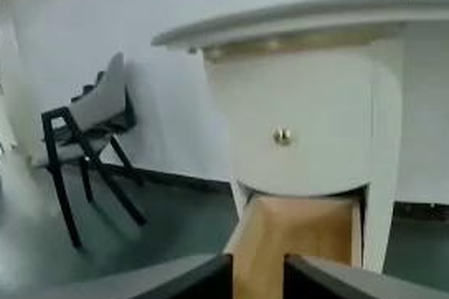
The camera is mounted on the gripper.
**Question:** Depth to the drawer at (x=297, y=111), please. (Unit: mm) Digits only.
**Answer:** 341

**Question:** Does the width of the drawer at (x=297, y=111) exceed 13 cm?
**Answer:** Yes.

